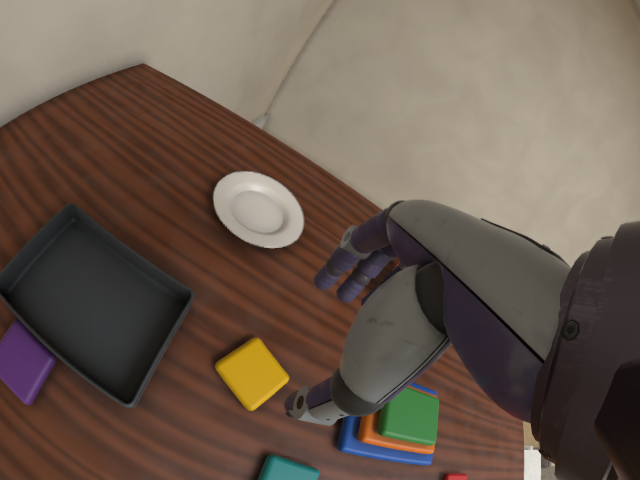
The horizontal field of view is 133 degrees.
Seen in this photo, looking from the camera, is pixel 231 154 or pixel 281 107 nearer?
pixel 231 154

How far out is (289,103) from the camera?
1866 mm

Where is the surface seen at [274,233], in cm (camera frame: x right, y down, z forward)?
(-6.2, -0.9, 37.3)

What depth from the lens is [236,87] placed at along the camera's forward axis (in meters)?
1.112

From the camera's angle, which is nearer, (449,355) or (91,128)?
(91,128)

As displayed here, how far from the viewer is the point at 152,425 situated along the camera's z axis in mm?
174

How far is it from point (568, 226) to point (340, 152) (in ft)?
7.364

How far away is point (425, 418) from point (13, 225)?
1.789ft

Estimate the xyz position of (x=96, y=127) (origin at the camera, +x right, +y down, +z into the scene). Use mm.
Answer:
(-349, -176, 307)

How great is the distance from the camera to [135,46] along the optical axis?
398mm

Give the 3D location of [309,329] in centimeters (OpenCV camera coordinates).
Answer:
(-1.3, 11.0, 32.7)

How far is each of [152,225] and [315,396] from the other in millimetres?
280

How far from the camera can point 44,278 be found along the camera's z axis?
0.578ft

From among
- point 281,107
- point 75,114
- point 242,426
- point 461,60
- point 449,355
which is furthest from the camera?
point 281,107

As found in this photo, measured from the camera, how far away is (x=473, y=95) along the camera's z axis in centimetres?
149.8

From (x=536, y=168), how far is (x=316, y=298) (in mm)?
2239

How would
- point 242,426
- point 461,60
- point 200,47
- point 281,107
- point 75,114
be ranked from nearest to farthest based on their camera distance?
1. point 242,426
2. point 75,114
3. point 200,47
4. point 461,60
5. point 281,107

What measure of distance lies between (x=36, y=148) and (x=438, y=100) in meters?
2.002

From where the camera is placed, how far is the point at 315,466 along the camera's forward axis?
0.223m

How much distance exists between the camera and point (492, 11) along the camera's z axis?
1075mm

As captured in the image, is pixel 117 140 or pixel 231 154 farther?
pixel 231 154

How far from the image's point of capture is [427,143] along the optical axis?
5.983 ft

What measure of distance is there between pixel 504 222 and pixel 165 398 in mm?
2568
